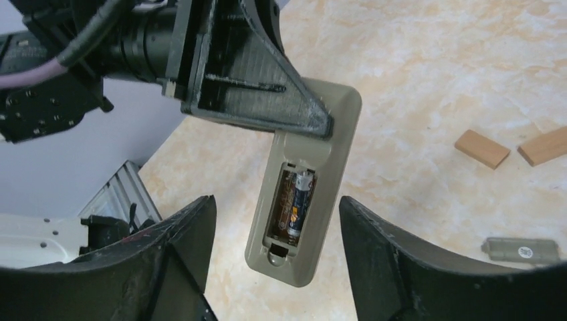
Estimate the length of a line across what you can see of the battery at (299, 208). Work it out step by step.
Actual size: about 4.2 cm
Opposite edges: (295, 237), (305, 171)
Apparent size = sqrt((305 - 295)^2 + (237 - 171)^2) = 67 px
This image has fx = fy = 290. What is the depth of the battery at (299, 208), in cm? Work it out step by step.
Distance from the camera = focal length * actual size / apparent size = 290 * 4.2 / 67 = 18.2 cm
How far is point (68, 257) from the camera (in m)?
0.353
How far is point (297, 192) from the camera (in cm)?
17.6
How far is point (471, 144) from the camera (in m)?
0.344
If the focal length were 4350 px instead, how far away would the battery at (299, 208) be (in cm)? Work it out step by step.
Distance from the camera = focal length * actual size / apparent size = 4350 * 4.2 / 67 = 272.7 cm
